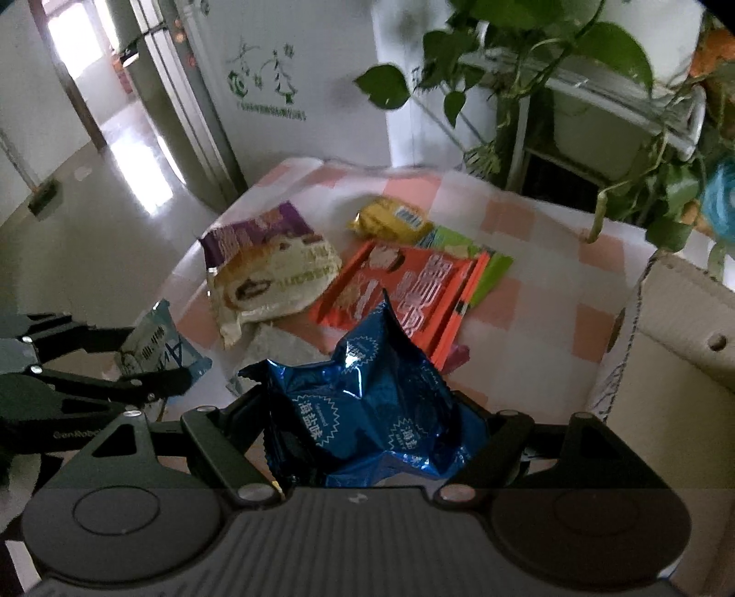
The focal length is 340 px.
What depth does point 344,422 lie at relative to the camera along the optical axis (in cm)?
11.3

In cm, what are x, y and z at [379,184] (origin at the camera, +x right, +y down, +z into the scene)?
(2.5, -14.5, 36.0)

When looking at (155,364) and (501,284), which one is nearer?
(155,364)

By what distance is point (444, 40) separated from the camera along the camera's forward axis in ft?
0.765

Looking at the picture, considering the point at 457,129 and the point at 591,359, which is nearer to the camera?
the point at 591,359

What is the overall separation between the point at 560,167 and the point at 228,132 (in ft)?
2.233

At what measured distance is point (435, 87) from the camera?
1.101 ft

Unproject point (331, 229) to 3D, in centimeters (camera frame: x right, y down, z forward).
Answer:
(-2.6, -8.7, 33.9)

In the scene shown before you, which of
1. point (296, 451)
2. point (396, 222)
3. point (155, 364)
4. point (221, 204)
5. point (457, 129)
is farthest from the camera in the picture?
point (221, 204)

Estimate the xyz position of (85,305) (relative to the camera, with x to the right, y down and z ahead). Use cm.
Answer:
(-95.5, -3.2, 92.0)

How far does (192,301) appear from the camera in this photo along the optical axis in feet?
1.029

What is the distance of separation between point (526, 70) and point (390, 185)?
0.637 feet

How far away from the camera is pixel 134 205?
1180mm

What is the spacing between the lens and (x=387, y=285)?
0.238m

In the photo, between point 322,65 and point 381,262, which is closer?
point 381,262

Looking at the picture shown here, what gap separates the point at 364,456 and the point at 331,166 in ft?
1.318

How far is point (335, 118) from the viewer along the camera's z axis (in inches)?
15.10

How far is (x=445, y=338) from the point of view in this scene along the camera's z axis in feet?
0.676

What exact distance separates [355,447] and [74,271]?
151.9cm

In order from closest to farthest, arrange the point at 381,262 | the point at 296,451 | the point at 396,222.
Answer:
the point at 296,451 < the point at 381,262 < the point at 396,222

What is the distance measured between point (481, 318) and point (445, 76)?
8.38 inches

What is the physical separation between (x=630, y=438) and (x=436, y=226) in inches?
10.04

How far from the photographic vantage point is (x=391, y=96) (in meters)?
0.249
